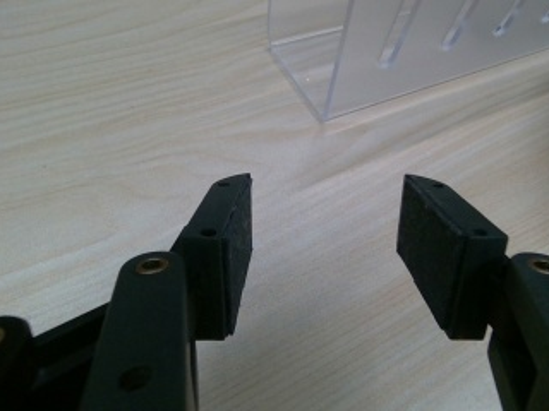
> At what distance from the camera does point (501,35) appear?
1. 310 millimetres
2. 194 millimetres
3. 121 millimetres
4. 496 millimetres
2
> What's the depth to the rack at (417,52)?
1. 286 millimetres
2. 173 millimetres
2
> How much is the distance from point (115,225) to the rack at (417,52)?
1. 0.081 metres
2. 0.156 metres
2
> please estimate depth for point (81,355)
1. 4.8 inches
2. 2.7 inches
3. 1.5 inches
2
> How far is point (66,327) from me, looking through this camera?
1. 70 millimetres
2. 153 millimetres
1
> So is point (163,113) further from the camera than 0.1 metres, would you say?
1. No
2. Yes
2
